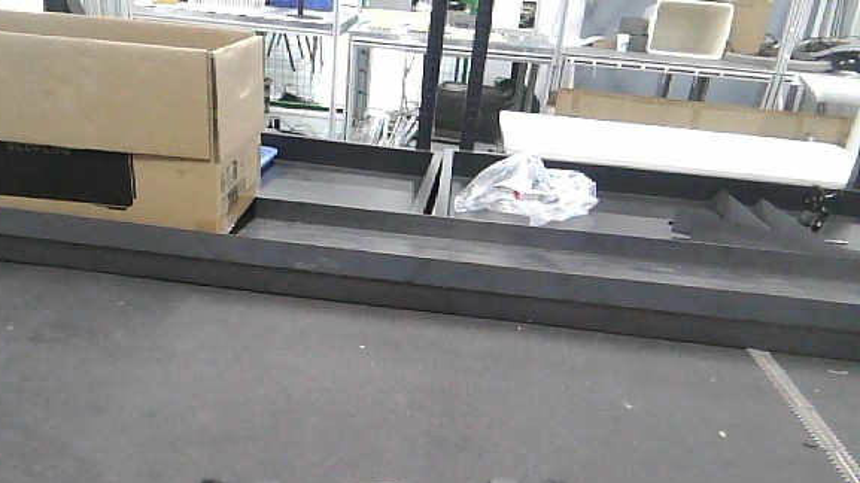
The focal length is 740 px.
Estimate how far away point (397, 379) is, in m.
0.804
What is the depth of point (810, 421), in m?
0.788
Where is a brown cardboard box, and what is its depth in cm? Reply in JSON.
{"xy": [100, 118], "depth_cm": 91.5}
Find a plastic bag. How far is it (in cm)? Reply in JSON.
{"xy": [517, 185], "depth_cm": 160.3}
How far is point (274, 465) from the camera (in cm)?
66.1
